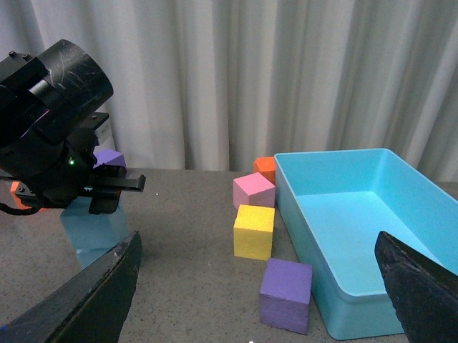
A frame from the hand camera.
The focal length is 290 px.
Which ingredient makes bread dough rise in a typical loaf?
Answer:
Yeast
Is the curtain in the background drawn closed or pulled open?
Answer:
The curtain is drawn closed.
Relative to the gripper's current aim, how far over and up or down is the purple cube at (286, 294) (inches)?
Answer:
2.3 in right / 8.4 in down
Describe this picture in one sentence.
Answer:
A black robot gripper holds a block above a dark surface where several coloured blocks sit beside a large open bin, with a curtain in the background.
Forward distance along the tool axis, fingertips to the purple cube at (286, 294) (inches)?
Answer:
5.5 in
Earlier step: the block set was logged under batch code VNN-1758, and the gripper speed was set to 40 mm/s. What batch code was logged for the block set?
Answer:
The batch code was VNN-1758.
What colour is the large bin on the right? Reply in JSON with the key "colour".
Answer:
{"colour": "light blue"}
